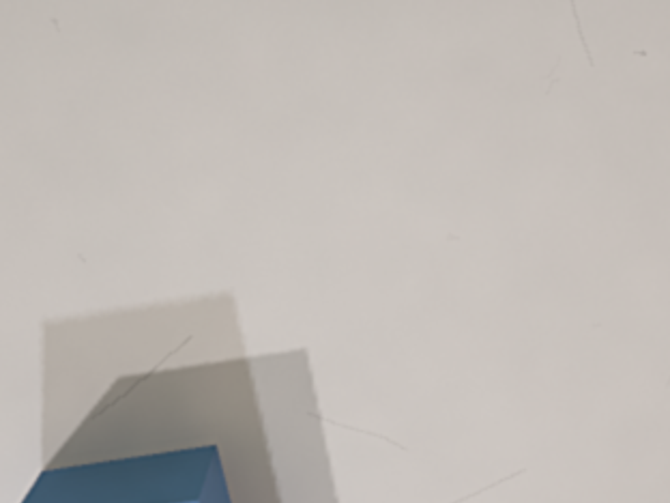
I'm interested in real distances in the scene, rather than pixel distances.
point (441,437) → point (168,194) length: 73 mm
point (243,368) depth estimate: 196 mm
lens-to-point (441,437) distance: 199 mm
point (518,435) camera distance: 198 mm
